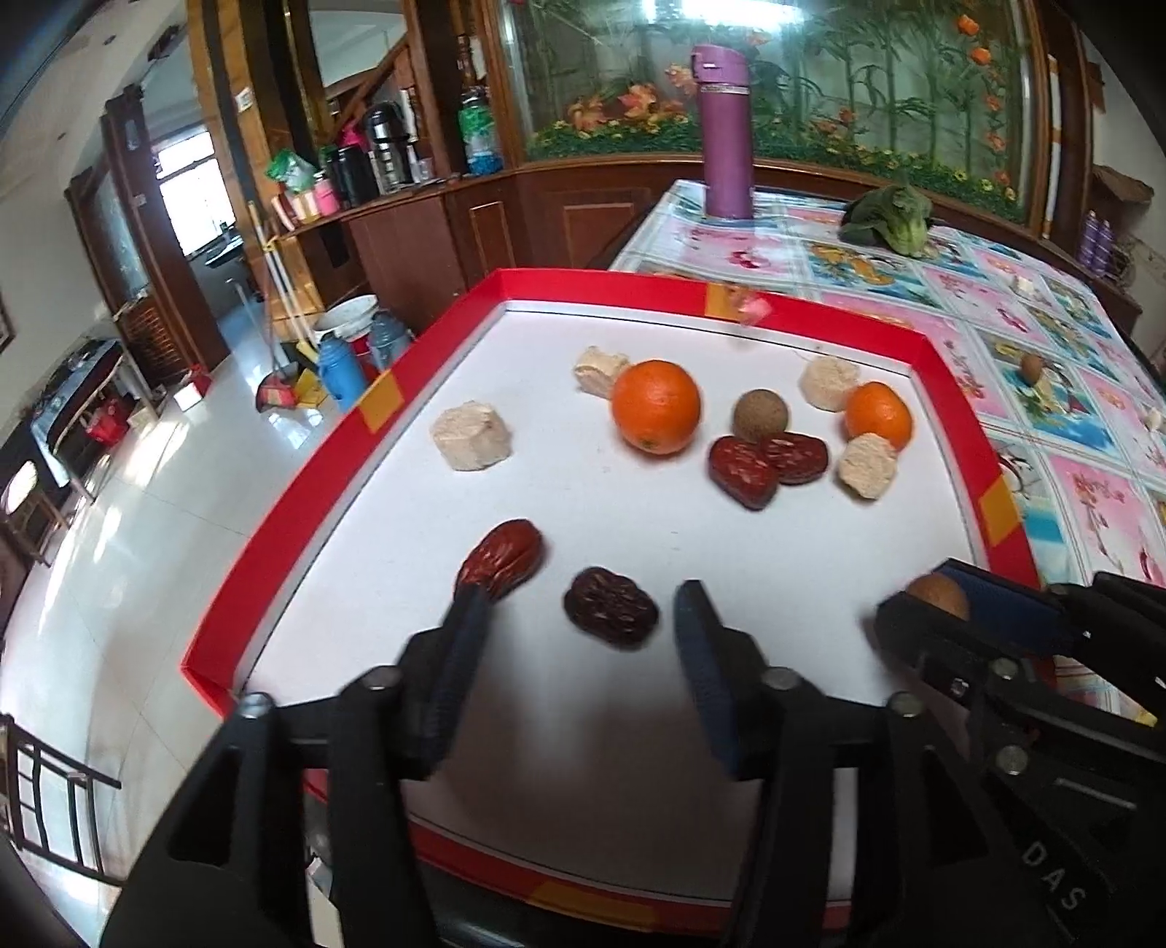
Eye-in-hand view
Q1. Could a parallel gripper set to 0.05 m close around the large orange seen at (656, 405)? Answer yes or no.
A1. Yes

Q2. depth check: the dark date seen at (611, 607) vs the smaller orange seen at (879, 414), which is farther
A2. The smaller orange

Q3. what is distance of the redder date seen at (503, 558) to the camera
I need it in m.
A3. Approximately 0.128 m

